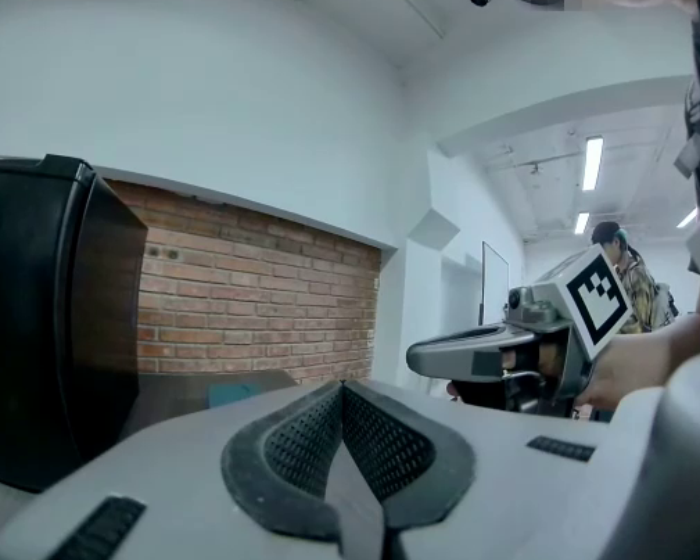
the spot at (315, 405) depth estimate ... 7.9 centimetres
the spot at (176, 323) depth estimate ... 61.5 centimetres
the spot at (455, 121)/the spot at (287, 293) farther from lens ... the spot at (455, 121)
